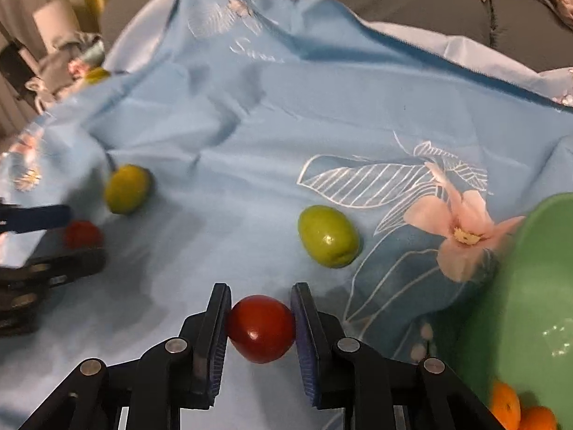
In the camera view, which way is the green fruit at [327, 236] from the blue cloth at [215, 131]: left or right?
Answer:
Right
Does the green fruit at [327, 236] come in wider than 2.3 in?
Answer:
No
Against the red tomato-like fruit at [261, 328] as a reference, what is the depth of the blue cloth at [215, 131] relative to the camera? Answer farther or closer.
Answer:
Farther
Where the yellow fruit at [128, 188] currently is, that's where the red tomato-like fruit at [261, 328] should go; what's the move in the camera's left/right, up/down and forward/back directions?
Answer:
Left by 4.4 in / up by 2.6 in / forward by 4.6 in
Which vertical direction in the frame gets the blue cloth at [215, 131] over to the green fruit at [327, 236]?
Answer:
Down
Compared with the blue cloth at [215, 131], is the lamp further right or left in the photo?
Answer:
Left
